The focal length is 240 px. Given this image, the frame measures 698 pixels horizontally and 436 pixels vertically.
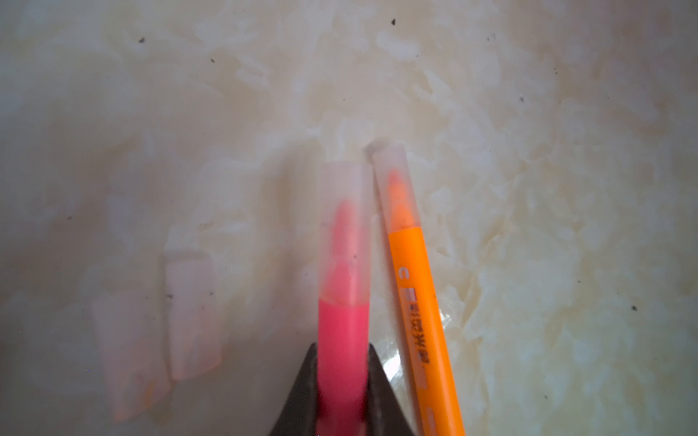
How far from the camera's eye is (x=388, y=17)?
13.8cm

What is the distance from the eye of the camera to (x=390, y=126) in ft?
0.412

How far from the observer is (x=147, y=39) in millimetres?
109

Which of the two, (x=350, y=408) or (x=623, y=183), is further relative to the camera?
(x=623, y=183)

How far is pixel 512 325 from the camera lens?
11.9 centimetres

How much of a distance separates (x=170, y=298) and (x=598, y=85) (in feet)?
0.885

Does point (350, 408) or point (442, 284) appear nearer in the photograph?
point (350, 408)

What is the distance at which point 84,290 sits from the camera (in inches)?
3.47

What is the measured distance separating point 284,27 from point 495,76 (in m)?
0.124

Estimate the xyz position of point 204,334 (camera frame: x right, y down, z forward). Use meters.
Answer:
(-0.051, 0.041, 0.093)

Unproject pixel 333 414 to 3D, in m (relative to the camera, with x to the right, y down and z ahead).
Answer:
(-0.002, 0.046, 0.062)

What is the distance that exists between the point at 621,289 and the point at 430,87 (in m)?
0.150

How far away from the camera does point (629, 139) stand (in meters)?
0.159

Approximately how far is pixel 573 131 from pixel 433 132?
9.7 cm

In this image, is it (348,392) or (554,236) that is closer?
(348,392)

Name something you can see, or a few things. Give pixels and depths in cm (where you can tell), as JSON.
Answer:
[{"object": "orange pen", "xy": [417, 302], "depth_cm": 10.0}, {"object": "pink pen", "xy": [341, 321]}]

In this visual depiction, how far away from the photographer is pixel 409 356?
0.352 feet

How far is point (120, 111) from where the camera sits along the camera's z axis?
0.102 m
